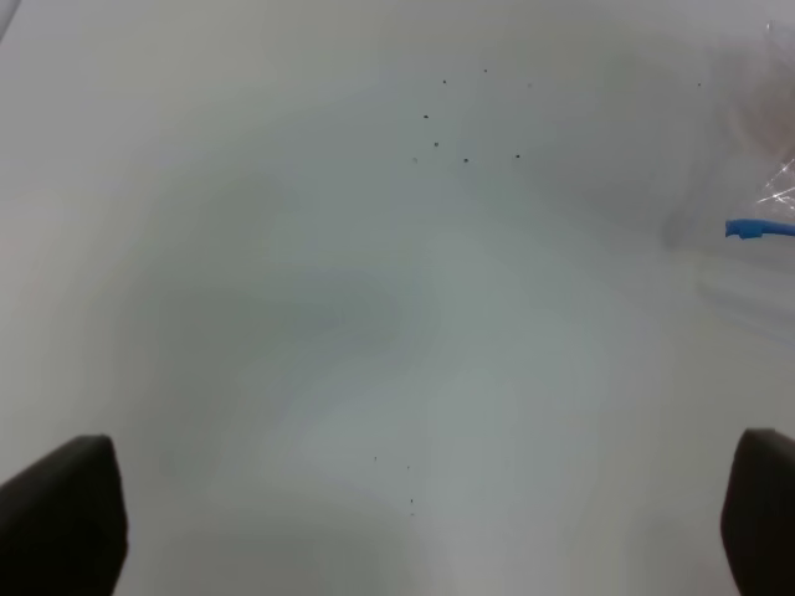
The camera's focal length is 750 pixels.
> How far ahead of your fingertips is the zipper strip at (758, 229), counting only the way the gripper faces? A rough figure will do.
Still 0.33m.
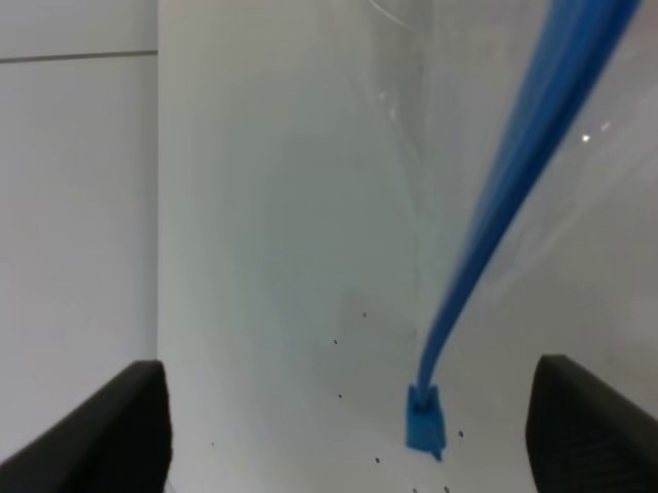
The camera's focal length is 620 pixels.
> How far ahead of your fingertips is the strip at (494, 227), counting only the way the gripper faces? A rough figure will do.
Still 0.09m.
